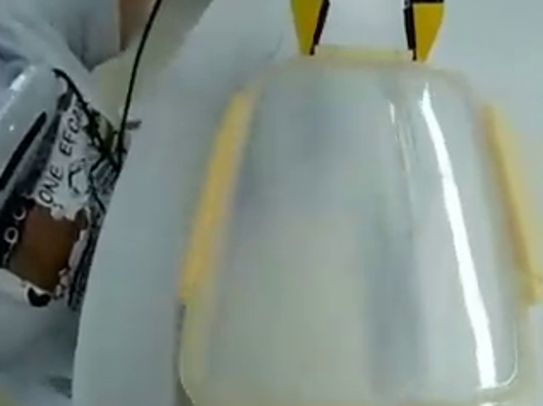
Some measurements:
Between pixel (249, 376) and pixel (228, 81), the one closer to the camera is pixel (249, 376).
The range offset of pixel (101, 328) beyond pixel (446, 189) is 3.6cm.
Pixel (446, 250) is at a depth of 19.7cm.
In this image, the depth of pixel (280, 331) is roughly 18.6cm.
The estimated depth of pixel (441, 290) from the camera is 18.4cm.
